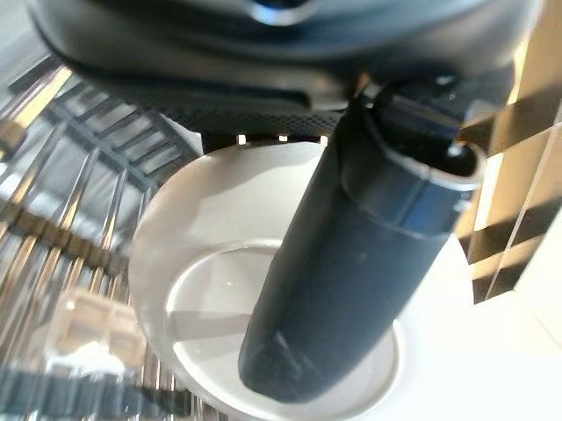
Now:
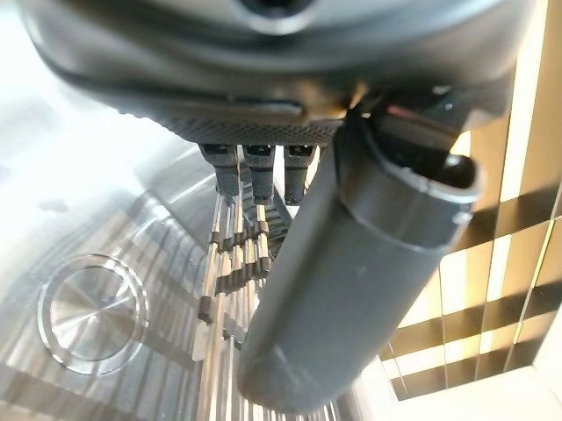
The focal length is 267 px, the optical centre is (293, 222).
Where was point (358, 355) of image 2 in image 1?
on the gripper
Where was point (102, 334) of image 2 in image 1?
out of view
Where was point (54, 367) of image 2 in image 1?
out of view
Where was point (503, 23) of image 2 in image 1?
on the gripper
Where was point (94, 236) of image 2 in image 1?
out of view
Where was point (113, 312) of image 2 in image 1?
out of view
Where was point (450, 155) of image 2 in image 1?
on the gripper
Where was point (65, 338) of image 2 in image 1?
out of view
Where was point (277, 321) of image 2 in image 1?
on the gripper
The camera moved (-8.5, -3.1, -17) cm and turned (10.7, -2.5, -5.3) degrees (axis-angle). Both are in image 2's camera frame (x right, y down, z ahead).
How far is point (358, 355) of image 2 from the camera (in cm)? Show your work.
In image 1: it moves with the camera, so can't triangulate
Depth ~ 6.8 cm
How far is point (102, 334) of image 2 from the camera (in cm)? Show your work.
In image 1: out of view, so can't triangulate
Depth ~ 28.5 cm
